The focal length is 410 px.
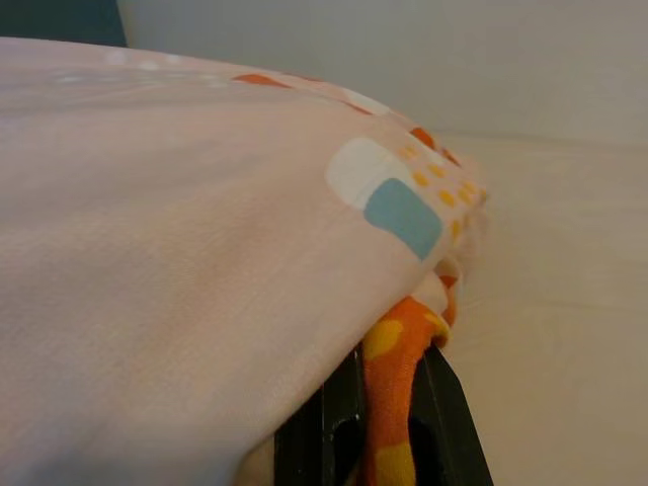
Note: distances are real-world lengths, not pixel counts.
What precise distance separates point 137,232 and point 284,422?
0.037m

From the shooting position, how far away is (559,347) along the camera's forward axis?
0.348m

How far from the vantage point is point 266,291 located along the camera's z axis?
6.8 centimetres

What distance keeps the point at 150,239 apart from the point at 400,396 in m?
0.047

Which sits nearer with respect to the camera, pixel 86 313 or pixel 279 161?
pixel 86 313

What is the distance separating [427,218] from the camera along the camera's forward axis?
0.095 meters

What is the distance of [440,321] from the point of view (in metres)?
0.076

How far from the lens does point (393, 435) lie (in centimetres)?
6.2

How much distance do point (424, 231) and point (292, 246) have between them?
0.034m

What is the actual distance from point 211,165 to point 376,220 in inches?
1.36

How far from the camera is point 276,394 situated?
0.203ft

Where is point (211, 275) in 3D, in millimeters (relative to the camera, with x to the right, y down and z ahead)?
(-18, 6, 66)

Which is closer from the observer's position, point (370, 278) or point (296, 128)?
point (370, 278)

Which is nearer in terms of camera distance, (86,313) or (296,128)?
(86,313)

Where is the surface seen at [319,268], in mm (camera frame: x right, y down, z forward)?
(0, 5, 73)

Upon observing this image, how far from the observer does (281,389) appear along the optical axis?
0.062 metres

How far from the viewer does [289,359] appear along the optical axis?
2.53 inches

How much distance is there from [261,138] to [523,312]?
1.225 ft

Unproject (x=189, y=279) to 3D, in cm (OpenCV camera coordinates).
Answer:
(-2.1, 0.6, 6.5)

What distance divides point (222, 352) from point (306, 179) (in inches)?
1.50

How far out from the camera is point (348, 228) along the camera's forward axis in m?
0.080
